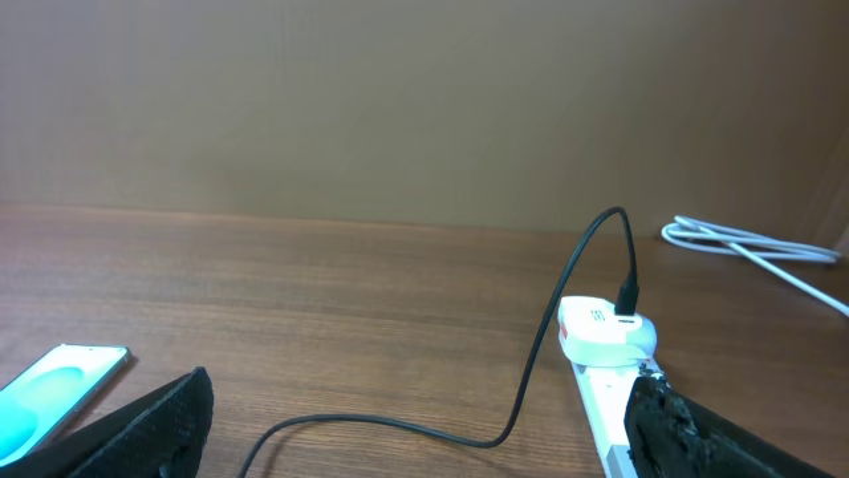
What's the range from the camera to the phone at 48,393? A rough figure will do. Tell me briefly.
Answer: I'd say 32 centimeters.
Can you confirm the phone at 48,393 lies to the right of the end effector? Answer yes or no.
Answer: no
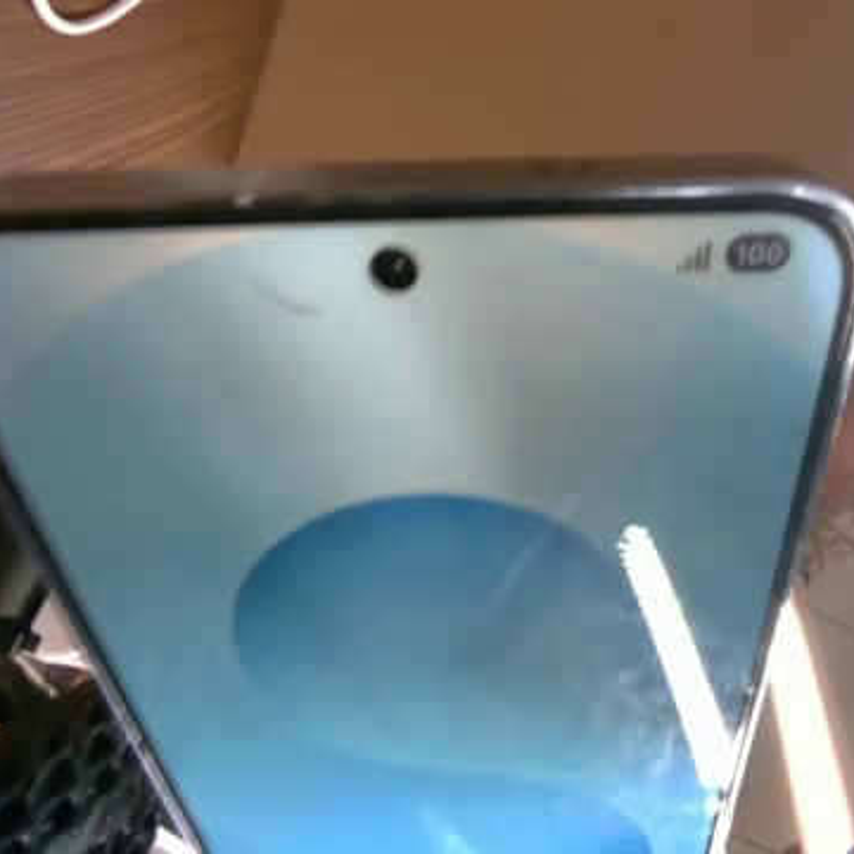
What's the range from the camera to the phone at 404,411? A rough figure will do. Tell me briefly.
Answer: I'd say 6 centimeters.
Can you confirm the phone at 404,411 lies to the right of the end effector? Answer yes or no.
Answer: no
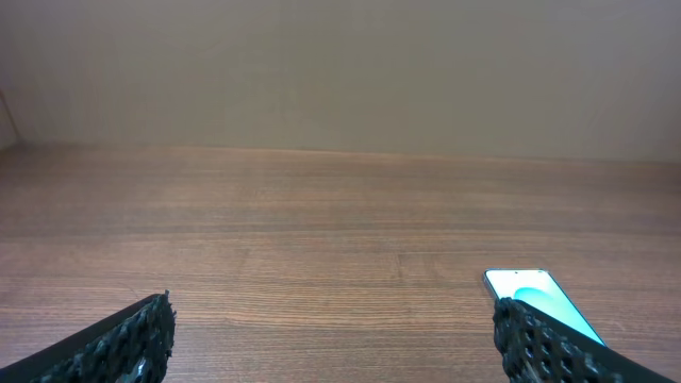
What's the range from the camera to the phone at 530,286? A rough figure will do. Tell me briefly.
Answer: I'd say 34 centimeters.
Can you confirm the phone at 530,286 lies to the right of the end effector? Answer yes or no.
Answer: yes
